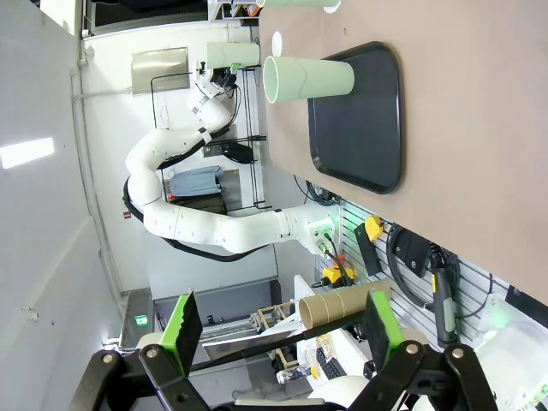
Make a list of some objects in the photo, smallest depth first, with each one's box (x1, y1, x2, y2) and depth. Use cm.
1. black plastic tray: [308, 42, 402, 194], 58.2 cm
2. brown cardboard tube: [299, 295, 328, 330], 72.2 cm
3. brown cardboard tube: [319, 291, 344, 322], 73.8 cm
4. brown cardboard tube: [334, 281, 392, 316], 75.6 cm
5. black keyboard: [316, 347, 347, 380], 104.5 cm
6. green exit sign: [134, 315, 148, 327], 410.3 cm
7. blue cloth: [170, 166, 223, 197], 417.3 cm

